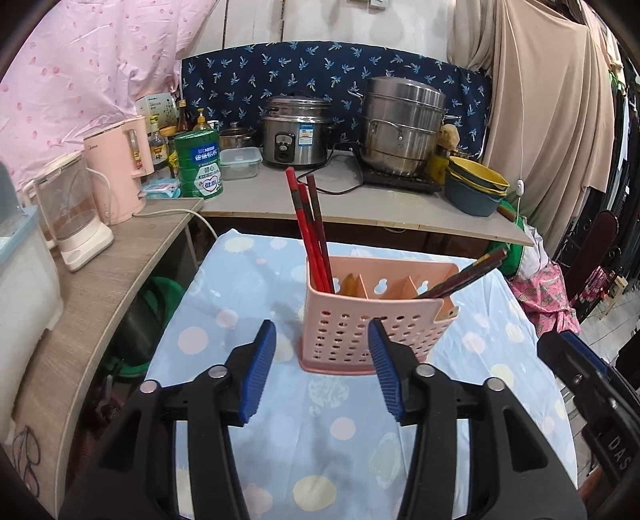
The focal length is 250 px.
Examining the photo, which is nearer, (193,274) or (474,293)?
(474,293)

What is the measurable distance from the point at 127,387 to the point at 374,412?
1.909ft

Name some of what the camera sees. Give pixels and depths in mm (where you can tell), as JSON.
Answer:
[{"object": "rice cooker", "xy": [296, 136], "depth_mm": 731}, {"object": "side shelf", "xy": [100, 280]}, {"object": "steel steamer pot", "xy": [404, 128], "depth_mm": 627}, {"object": "green tin", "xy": [198, 164], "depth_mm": 544}, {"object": "counter", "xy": [360, 208], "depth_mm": 627}, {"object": "pink kettle", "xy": [120, 172], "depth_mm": 410}]

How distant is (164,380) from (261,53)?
1139mm

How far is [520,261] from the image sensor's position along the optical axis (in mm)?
735

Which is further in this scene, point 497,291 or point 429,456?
point 497,291

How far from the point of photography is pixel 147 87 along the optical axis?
0.617 metres

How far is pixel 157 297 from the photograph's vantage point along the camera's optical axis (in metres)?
0.572

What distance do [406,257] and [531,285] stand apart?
66.6 cm

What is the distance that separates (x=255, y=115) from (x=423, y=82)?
768 millimetres

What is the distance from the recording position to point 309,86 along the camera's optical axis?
33.40 inches

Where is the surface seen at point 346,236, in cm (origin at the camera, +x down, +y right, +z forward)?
(-6.3, 7.0, 66.0)

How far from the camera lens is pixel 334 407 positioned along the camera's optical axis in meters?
0.260

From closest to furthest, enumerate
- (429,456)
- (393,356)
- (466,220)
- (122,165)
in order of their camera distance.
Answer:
(429,456) < (393,356) < (122,165) < (466,220)

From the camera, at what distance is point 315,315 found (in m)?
0.233

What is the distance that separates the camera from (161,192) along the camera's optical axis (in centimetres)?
56.8

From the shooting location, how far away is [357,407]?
263 mm

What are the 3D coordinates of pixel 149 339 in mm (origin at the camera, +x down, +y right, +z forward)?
(207, -445, 502)
